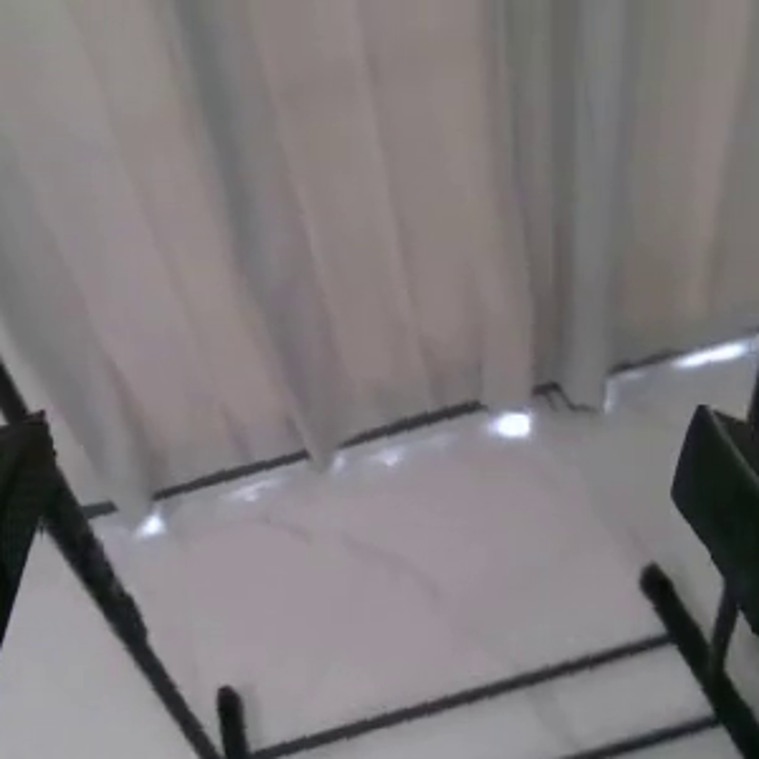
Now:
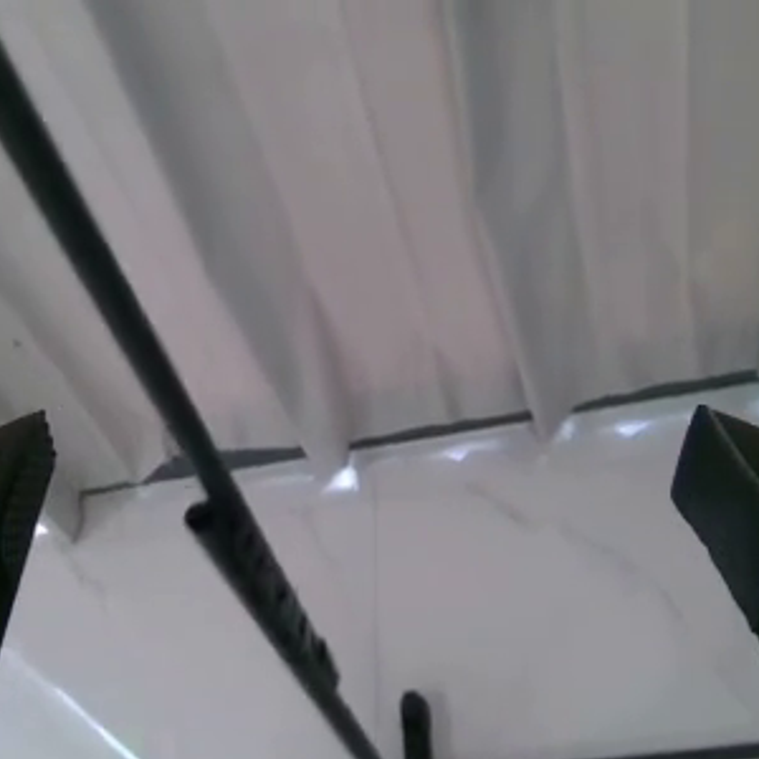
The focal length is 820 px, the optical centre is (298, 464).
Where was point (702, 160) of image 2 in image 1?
[407, 237]
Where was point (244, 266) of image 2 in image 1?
[47, 337]
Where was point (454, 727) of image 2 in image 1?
[262, 711]
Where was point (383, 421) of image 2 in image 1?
[181, 471]
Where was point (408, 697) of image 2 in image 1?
[223, 690]
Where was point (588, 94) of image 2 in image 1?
[315, 188]
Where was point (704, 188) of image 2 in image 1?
[413, 258]
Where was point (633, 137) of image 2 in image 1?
[354, 221]
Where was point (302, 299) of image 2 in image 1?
[101, 364]
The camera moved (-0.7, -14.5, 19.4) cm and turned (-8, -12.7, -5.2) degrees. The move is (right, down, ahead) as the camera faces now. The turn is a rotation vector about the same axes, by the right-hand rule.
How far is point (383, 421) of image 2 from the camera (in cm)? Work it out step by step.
Match in image 1: (181, 471)
Lens distortion: small
Corrected for the turn = (181, 471) rotated by (8, 12.7, 5.2) degrees = (369, 354)
Shift in y = 354 - 421 = -67 px
Pixels from centre = 354 - 464 = -110 px
Depth = (focal length · move down - pixels from centre · move ahead) / shift = (820 · (-14.5) - (-110) · 19.4) / (-67) = (-11890 - (-2134)) / (-67) = -9756 / (-67) = 145.6 cm
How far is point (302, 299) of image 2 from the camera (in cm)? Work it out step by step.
Match in image 1: (101, 364)
Lens distortion: small
Corrected for the turn = (101, 364) rotated by (8, 12.7, 5.2) degrees = (299, 240)
Shift in y = 240 - 299 = -59 px
Pixels from centre = 240 - 464 = -224 px
Depth = (focal length · move down - pixels from centre · move ahead) / shift = (820 · (-14.5) - (-224) · 19.4) / (-59) = (-11890 - (-4345.6)) / (-59) = -7544.4 / (-59) = 127.9 cm
